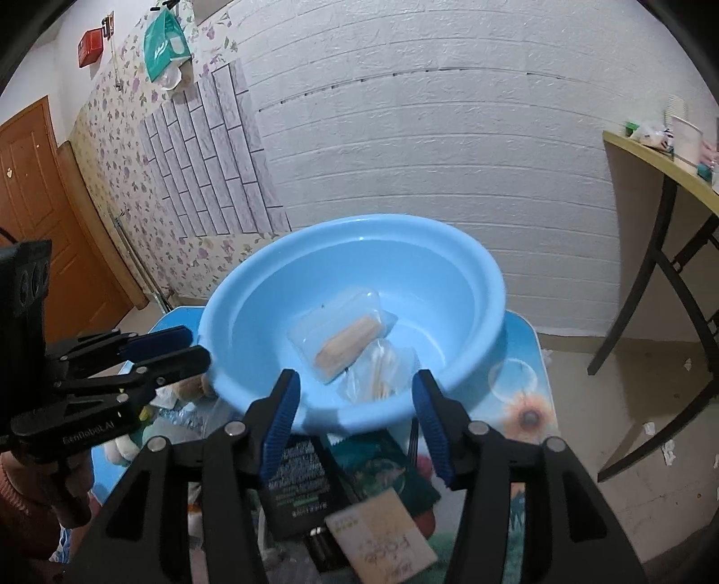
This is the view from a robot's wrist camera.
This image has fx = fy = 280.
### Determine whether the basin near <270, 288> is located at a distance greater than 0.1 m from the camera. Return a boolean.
true

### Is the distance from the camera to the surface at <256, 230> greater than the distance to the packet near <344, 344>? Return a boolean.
true

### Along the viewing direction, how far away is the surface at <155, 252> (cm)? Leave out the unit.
120.4

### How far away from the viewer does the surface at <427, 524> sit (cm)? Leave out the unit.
13.9

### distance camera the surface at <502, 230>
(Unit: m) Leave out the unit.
0.607

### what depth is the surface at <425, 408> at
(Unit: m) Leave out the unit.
0.096

